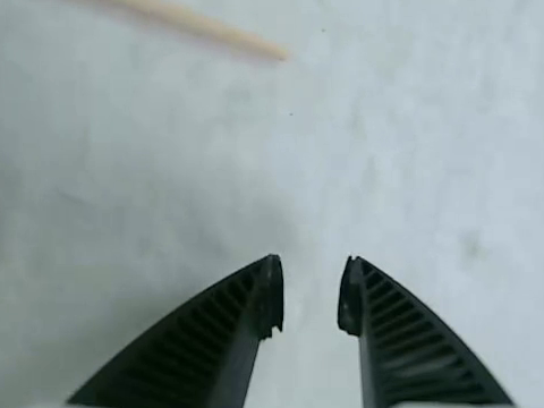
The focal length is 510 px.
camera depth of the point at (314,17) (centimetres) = 17.1
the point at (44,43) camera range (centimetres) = 15.1
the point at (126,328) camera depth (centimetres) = 15.6
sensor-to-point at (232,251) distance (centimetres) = 16.4
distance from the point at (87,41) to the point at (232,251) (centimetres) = 7.6
